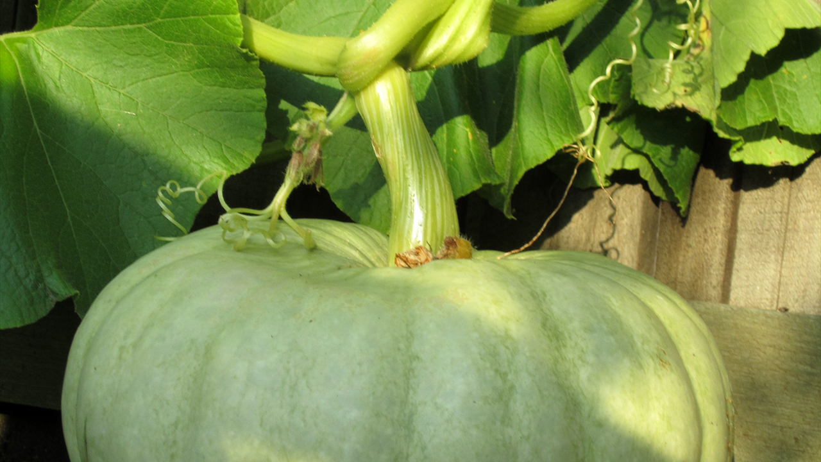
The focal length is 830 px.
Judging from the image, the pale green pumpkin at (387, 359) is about 0.253 m long.
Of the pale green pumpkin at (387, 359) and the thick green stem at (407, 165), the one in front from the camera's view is the pale green pumpkin.
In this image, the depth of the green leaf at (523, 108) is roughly 0.479 m.
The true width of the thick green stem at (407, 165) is 0.027 m.
